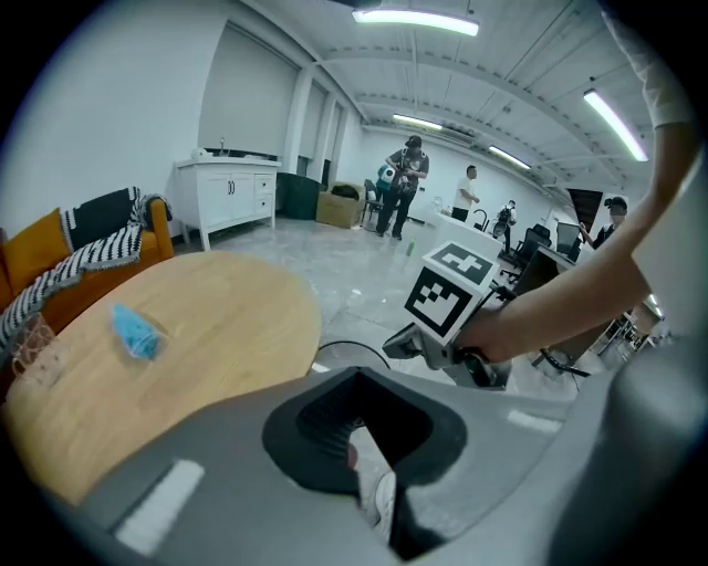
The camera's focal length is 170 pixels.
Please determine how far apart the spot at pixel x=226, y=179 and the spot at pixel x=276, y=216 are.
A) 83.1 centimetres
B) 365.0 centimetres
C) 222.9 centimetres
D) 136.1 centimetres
D
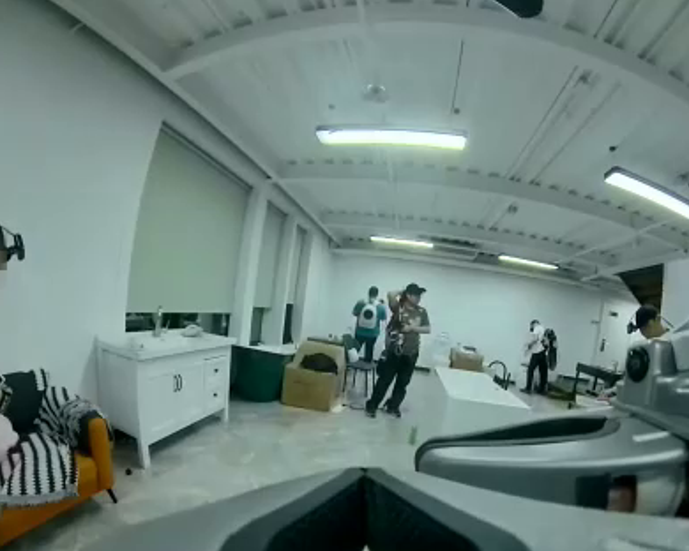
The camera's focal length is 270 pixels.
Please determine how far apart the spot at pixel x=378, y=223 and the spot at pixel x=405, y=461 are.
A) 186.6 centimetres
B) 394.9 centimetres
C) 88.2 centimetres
B
